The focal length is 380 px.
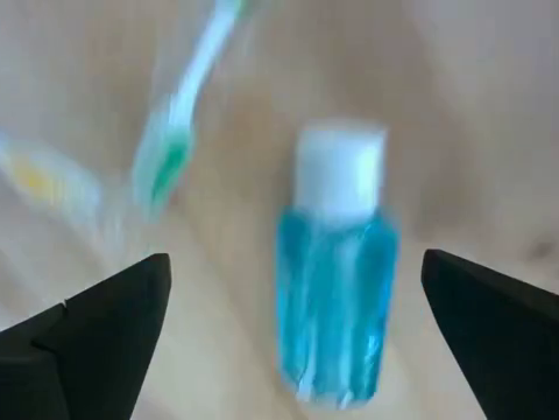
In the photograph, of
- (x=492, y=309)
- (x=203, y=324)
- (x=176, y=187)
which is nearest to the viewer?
(x=492, y=309)

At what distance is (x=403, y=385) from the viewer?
145 millimetres

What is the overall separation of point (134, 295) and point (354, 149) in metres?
0.068

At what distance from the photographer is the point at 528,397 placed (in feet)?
0.251

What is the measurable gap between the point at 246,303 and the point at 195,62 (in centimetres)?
8.6

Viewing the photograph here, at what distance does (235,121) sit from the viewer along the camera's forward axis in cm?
11.5

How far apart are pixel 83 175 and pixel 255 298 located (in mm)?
76

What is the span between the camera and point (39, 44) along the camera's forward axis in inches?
4.53

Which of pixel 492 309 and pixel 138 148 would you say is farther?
pixel 138 148

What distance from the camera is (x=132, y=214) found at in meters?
0.135

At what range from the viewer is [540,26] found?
0.091 m

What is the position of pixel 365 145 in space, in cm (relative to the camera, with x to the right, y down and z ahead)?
(2.4, -1.8, 10.7)

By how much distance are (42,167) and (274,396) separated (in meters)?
0.129

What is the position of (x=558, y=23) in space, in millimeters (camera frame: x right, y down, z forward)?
(66, -44, 91)

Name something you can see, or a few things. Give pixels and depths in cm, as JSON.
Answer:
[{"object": "small blue white-capped tube", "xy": [332, 280], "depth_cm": 11.7}]

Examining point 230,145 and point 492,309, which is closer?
point 492,309

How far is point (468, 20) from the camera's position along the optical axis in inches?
3.67

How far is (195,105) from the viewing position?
11.4cm
